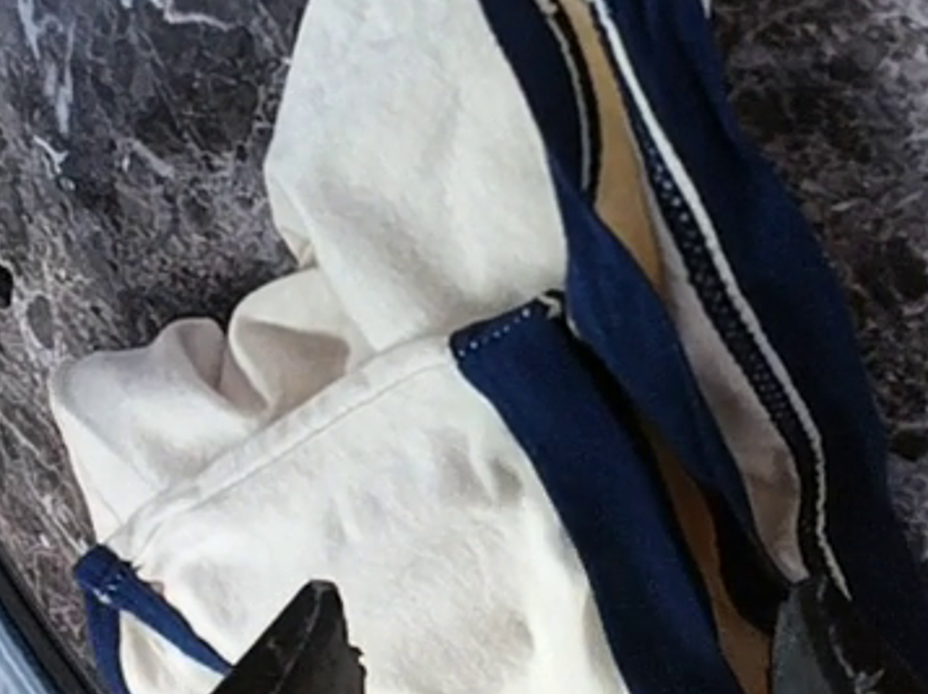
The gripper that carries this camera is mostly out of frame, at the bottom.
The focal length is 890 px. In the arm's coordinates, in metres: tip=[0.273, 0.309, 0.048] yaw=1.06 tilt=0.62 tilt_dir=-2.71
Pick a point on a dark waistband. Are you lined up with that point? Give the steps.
Dark waistband: pixel (638, 372)
Where the gripper would land if lowered vertically: (595, 636)
Error right in the image ≈ 0.005 m
Error up in the image ≈ 0.035 m
Image right, in the arm's axes = (cos(yaw), sin(yaw)) = (cos(1.06), sin(1.06)) = (0.489, 0.872)
Image up, in the arm's axes = (-sin(yaw), cos(yaw)) = (-0.872, 0.489)
Move = error right × image right + error up × image up = 0.005 × (0.489, 0.872) + 0.035 × (-0.872, 0.489) = (-0.028, 0.021) m
Target = tip + move = (0.273, 0.309) + (-0.028, 0.021) = (0.245, 0.330) m
Distance to move = √((-0.028)² + 0.021²) = 0.035 m
Lined up (within 0.02 m)? 0.035 ≥ 0.02, so no
